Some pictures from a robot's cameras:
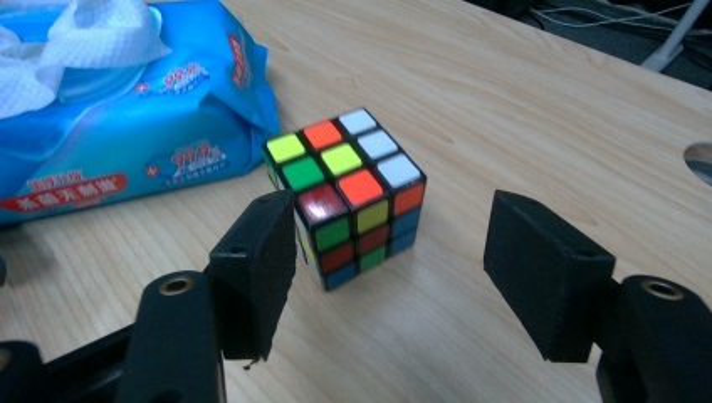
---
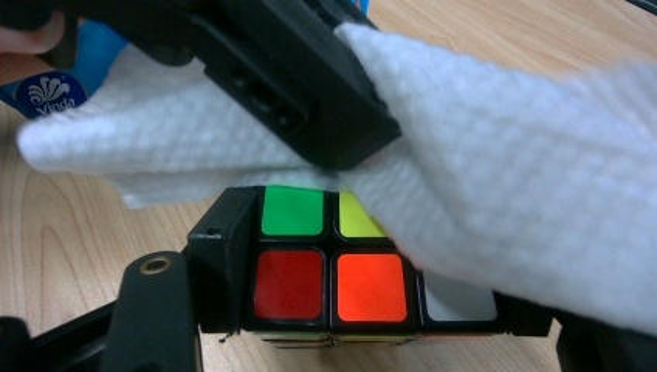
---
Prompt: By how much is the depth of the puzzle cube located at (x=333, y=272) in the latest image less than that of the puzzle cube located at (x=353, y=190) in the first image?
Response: 3.0 inches

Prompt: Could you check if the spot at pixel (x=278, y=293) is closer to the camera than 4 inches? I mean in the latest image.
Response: yes

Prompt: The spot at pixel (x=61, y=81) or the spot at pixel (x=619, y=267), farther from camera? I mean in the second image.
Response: the spot at pixel (x=61, y=81)

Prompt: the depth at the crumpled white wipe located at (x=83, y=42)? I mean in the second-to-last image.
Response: approx. 7.5 inches

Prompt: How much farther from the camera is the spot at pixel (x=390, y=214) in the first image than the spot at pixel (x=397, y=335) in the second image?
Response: 3.6 inches

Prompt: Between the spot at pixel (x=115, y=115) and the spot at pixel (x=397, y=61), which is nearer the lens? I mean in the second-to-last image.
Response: the spot at pixel (x=115, y=115)

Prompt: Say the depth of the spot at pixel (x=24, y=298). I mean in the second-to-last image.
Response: approx. 7.1 inches

